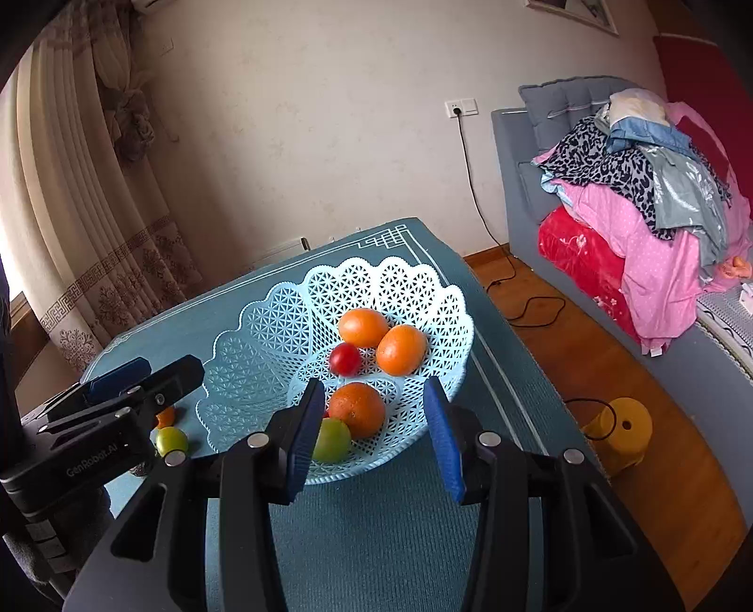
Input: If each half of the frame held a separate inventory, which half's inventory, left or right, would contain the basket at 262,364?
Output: Left
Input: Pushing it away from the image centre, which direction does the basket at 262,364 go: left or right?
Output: Left
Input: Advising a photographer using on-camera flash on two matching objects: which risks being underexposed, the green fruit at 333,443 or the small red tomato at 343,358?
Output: The small red tomato
